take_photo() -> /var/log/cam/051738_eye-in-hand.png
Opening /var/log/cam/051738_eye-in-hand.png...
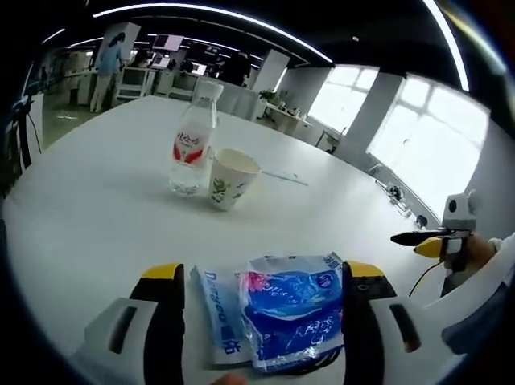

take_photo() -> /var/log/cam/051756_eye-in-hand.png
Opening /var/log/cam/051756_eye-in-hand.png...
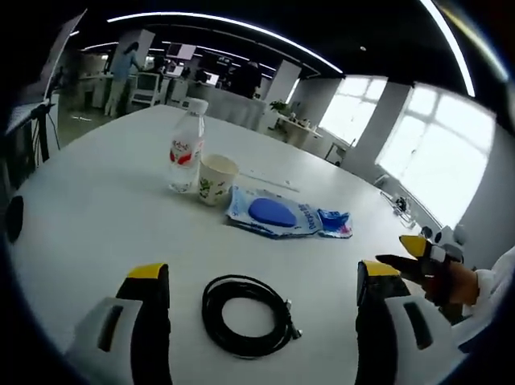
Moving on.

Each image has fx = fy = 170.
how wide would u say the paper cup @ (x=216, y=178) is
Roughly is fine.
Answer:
0.06 m
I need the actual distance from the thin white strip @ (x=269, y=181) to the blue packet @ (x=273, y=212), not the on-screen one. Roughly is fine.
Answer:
0.17 m
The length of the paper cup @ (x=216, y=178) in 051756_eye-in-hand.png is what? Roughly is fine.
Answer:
0.10 m
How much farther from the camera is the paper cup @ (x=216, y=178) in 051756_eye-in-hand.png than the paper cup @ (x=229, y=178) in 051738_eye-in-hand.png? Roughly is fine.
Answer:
0.05 m
